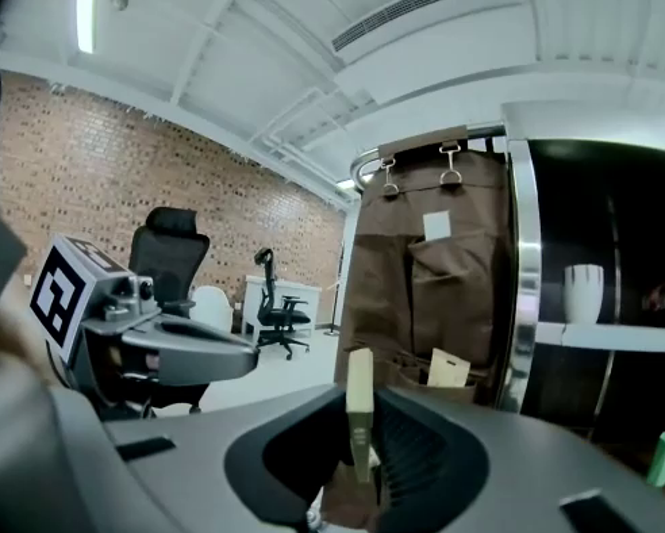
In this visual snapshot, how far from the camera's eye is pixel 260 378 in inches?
60.11

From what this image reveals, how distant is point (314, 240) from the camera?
11.415 ft

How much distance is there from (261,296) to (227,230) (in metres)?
0.955

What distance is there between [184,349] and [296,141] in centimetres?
302.1

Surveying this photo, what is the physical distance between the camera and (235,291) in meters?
2.663

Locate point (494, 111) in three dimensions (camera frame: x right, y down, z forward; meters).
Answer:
(1.530, -1.603, 1.381)

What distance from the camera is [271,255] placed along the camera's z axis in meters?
2.180

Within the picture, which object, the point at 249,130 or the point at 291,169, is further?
the point at 291,169

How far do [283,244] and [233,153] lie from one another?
1442 millimetres

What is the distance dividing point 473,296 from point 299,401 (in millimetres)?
212

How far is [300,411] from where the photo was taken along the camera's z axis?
0.071m

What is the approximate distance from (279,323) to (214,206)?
1657mm

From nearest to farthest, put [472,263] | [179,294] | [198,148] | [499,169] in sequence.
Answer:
1. [472,263]
2. [499,169]
3. [179,294]
4. [198,148]

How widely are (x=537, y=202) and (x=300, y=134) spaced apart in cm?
287.2

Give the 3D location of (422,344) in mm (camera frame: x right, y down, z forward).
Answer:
(125, 111, 258)

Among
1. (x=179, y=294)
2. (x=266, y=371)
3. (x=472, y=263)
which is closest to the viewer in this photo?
(x=472, y=263)

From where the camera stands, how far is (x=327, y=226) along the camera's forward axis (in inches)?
144.01

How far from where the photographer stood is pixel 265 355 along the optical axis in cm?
203.8

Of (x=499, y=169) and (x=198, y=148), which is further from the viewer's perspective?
(x=198, y=148)

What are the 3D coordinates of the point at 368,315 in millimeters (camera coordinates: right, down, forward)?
(58, 81, 325)

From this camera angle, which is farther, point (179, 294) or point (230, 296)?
point (230, 296)

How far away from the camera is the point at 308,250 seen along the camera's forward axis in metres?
3.410

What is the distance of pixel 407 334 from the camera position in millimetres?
279
